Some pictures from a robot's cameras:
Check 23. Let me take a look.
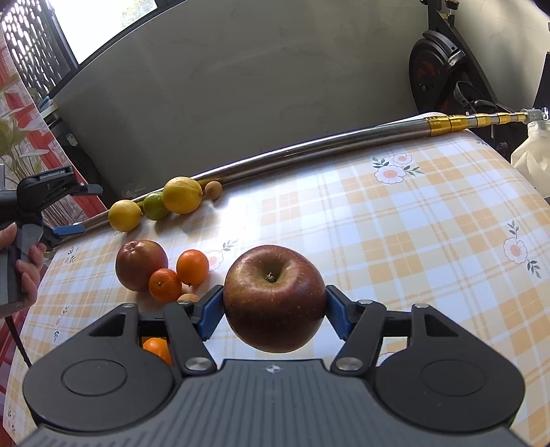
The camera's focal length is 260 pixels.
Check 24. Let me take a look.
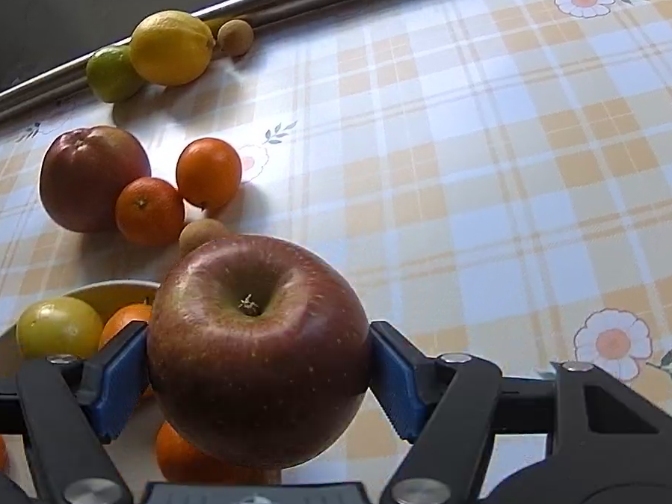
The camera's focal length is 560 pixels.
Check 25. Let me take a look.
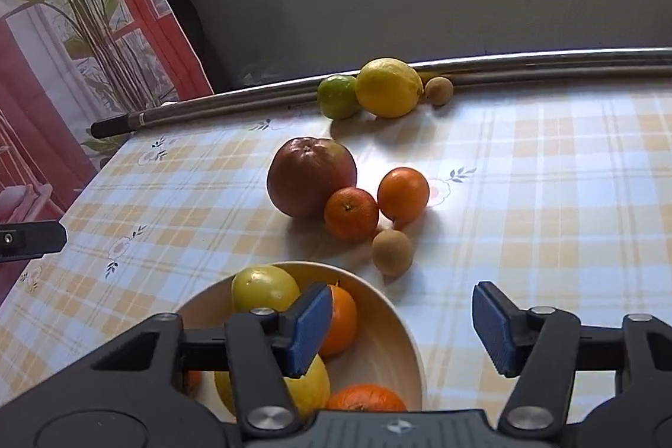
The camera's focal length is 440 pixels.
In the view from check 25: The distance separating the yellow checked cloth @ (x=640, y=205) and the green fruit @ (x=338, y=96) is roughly 291 mm.
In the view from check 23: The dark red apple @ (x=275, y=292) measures 50 mm across.
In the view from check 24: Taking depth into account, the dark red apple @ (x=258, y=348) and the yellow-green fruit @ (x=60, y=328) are 154 mm apart.
